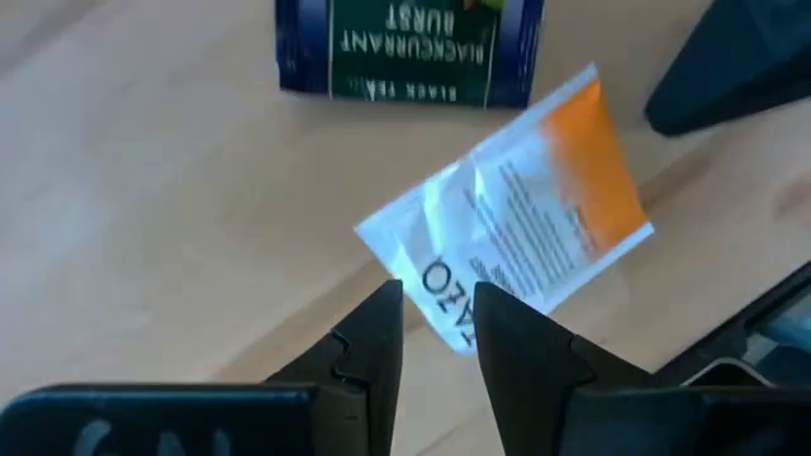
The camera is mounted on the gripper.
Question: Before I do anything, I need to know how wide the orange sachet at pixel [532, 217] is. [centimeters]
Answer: roughly 7.8cm

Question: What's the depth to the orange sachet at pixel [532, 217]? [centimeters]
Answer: roughly 12.3cm

